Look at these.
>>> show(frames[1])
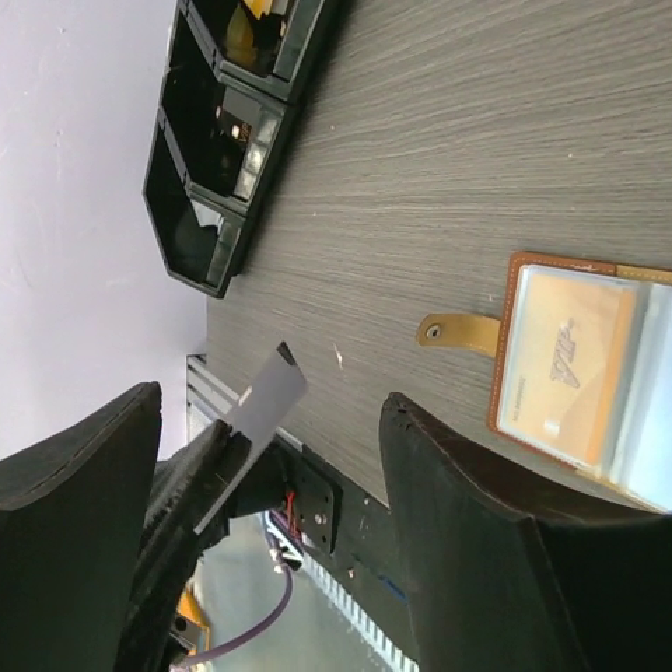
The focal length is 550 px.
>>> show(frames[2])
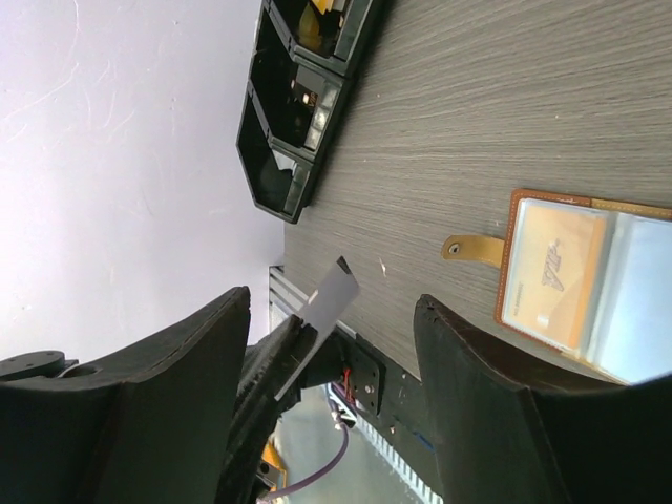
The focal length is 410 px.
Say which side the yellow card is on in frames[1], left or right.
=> right
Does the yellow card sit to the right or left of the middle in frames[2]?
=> right
